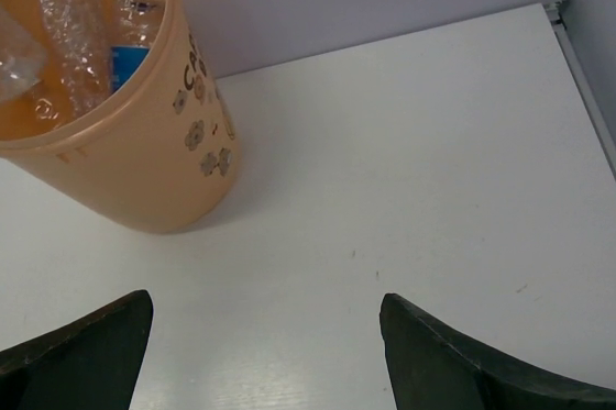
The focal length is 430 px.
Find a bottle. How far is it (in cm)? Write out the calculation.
Pixel: (70, 9)
Edges: (55, 52), (107, 42)
Size in the image = sqrt((107 - 55)^2 + (52 - 42)^2) = 53 px
Physical size: about 4.9 cm
Depth = focal length * physical size / size in the image = 430 * 4.9 / 53 = 39.8 cm
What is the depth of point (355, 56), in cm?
57.5
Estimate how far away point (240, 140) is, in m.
0.574
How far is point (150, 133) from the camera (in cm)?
37.6
